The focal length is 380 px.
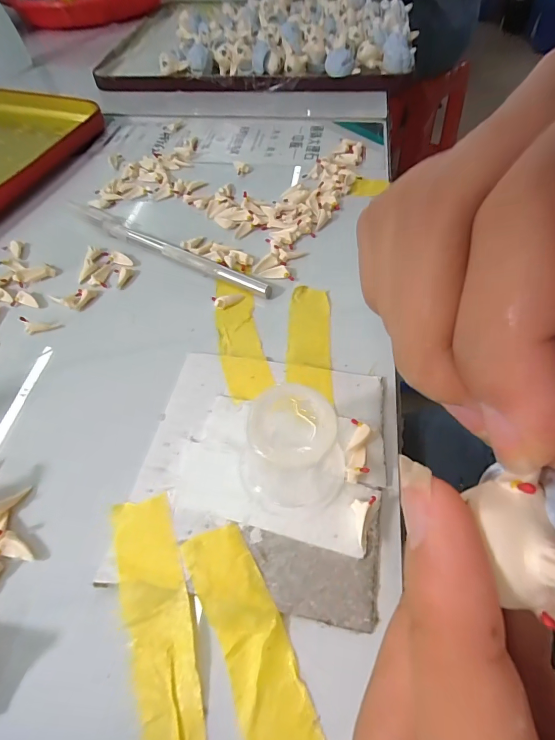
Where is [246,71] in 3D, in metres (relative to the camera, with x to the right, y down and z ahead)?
(-0.028, -0.270, 0.332)

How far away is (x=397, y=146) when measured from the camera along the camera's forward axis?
1323 millimetres

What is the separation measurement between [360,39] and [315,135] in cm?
13.1

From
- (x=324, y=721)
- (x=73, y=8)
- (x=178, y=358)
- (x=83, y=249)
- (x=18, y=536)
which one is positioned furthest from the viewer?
(x=73, y=8)

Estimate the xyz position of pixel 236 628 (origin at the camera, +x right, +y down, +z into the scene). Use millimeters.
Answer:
(-12, 78, 120)

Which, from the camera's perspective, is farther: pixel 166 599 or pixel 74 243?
pixel 74 243

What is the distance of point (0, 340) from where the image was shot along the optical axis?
0.194m

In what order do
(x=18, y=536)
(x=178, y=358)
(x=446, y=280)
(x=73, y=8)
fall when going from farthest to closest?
(x=73, y=8)
(x=178, y=358)
(x=18, y=536)
(x=446, y=280)

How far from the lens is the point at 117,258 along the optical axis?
0.716ft

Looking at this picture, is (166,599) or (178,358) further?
(178,358)

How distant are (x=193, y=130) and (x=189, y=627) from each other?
335 millimetres

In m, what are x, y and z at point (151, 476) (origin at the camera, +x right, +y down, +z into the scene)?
(-0.048, 0.040, 0.148)

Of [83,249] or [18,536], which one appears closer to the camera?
[18,536]

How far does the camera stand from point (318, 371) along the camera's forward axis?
16.9 centimetres

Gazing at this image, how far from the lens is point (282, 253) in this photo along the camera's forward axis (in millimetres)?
212

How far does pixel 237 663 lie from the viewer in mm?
117

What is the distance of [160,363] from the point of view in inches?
7.02

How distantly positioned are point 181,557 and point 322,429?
2.59 inches

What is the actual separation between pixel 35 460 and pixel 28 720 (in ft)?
0.266

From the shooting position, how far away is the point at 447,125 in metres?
1.328

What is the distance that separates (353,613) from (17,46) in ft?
1.879

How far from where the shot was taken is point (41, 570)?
5.31 inches

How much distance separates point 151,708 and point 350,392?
0.120 metres
